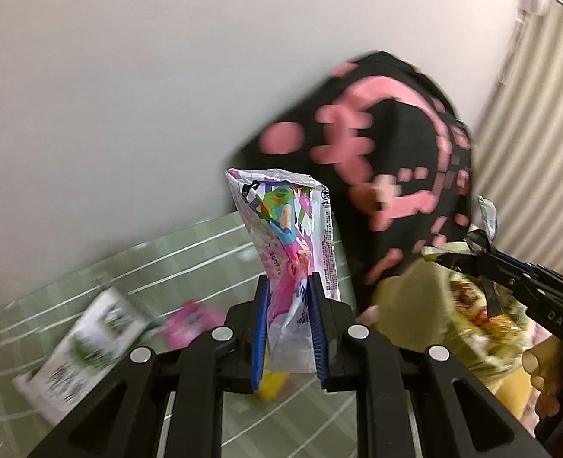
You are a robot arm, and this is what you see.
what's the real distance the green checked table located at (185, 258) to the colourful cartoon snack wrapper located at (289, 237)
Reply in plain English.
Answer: About 7.0in apart.
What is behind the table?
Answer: There is a plain, pale wall behind the table.
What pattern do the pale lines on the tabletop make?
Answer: Grid
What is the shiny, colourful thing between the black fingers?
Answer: It is a crumpled plastic wrapper.
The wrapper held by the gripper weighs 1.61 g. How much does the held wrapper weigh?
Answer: 1.61 g
